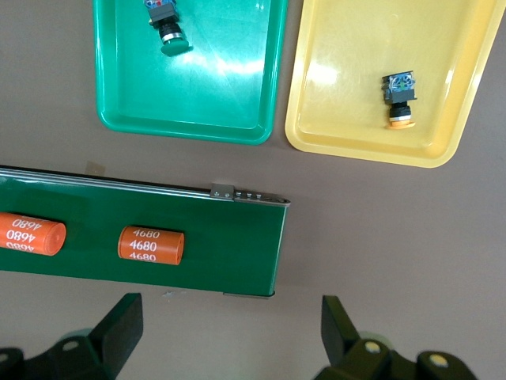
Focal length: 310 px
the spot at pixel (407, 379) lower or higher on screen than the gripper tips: lower
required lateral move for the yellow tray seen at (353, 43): right
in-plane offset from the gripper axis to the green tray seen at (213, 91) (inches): left 2, up 7
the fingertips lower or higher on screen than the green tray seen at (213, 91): lower
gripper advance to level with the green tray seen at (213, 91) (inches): 12
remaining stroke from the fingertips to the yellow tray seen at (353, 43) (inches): 12
